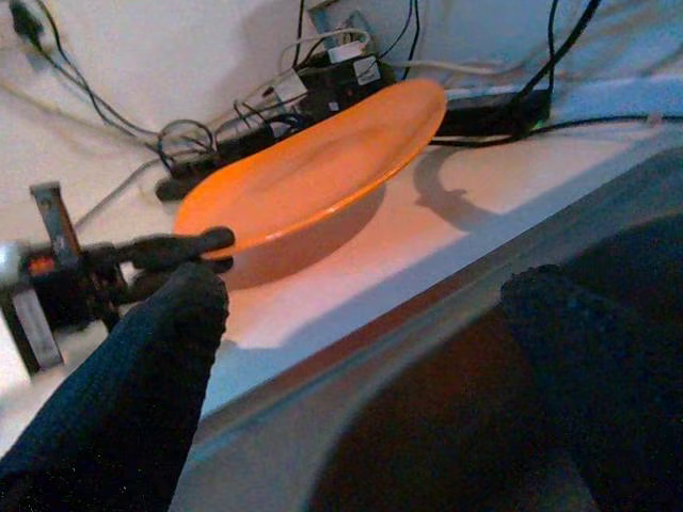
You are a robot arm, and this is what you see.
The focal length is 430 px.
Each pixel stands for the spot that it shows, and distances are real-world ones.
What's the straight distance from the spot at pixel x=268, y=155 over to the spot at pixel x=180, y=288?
They're about 14.0 inches apart.
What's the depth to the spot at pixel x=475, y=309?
The spot at pixel x=475, y=309 sits about 9.1 inches away.
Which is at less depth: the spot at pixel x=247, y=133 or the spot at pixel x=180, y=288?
It looks like the spot at pixel x=180, y=288 is nearer.
